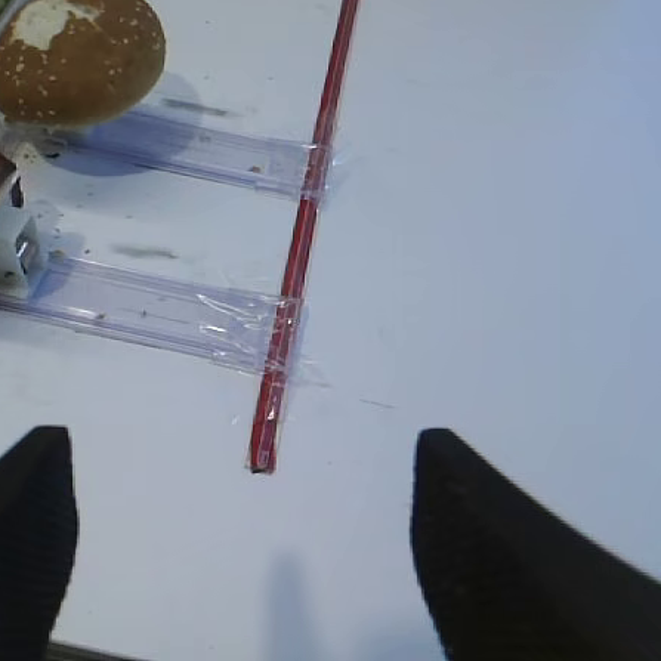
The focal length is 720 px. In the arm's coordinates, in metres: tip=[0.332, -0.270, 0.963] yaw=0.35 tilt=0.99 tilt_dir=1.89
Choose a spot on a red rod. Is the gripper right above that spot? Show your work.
Red rod: at (306, 203)
Where the gripper would land: (211, 650)
Error right in the image ≈ 0.044 m
Error up in the image ≈ 0.215 m
Image right, in the arm's axes = (cos(yaw), sin(yaw)) = (cos(0.35), sin(0.35)) = (0.939, 0.343)
Image up, in the arm's axes = (-sin(yaw), cos(yaw)) = (-0.343, 0.939)
Move = error right * image right + error up * image up = 0.044 * (0.939, 0.343) + 0.215 * (-0.343, 0.939) = (-0.032, 0.217) m
Goal = tip + move = (0.332, -0.270) + (-0.032, 0.217) = (0.300, -0.053) m
Length of the move = sqrt((-0.032)^2 + 0.217^2) = 0.219 m
Lined up (within 0.02 m)? 0.219 >= 0.02, so no
